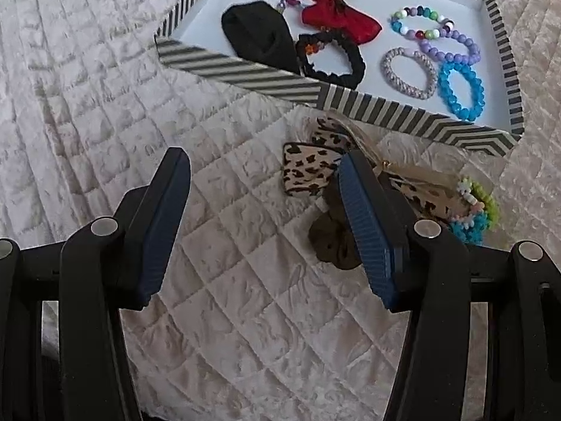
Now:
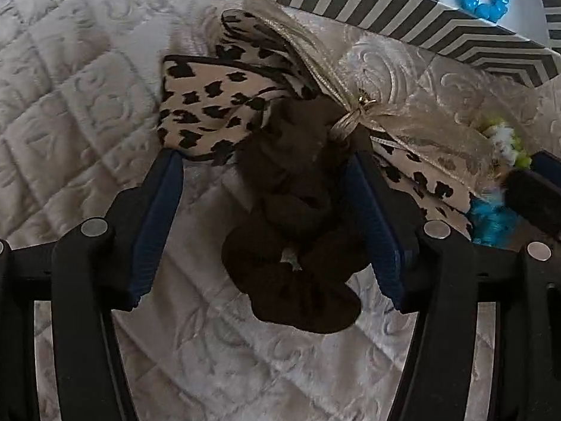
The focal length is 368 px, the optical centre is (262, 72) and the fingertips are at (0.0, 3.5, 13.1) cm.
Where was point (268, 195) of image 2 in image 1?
[338, 205]
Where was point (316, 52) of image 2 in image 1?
[363, 140]
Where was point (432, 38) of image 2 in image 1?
[427, 131]
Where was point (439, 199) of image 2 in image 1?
[428, 212]
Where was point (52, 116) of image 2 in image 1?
[223, 169]
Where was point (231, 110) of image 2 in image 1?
[319, 170]
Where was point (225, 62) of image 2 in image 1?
[316, 145]
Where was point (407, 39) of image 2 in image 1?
[414, 133]
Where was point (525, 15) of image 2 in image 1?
[497, 110]
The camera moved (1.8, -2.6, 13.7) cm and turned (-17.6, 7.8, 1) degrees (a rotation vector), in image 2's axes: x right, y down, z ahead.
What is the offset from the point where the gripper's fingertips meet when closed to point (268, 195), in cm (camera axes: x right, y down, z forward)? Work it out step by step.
In image 1: (338, 205)
Lens distortion: too large to triangulate
Depth by eye: about 11.4 cm
Right of the camera: about 0.2 cm
Down from the camera: about 4.0 cm
From the fingertips = (right, down, depth) - fingertips = (0.2, 4.0, 11.4) - (0.0, 3.5, 13.1) = (0.2, 0.5, -1.7) cm
Is that point where the fingertips would close? yes
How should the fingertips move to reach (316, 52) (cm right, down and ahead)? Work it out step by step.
In image 1: (363, 140)
Lens distortion: too large to triangulate
Depth by eye: about 12.3 cm
Right of the camera = (x - centre x) * depth / focal length = (316 - 262) * 12.3 / 368 = 1.8 cm
Down from the camera = (y - centre y) * depth / focal length = (52 - 72) * 12.3 / 368 = -0.7 cm
From the fingertips = (right, down, depth) - fingertips = (1.8, -0.7, 12.3) - (0.0, 3.5, 13.1) = (1.8, -4.2, -0.8) cm
Is that point where the fingertips would close? no
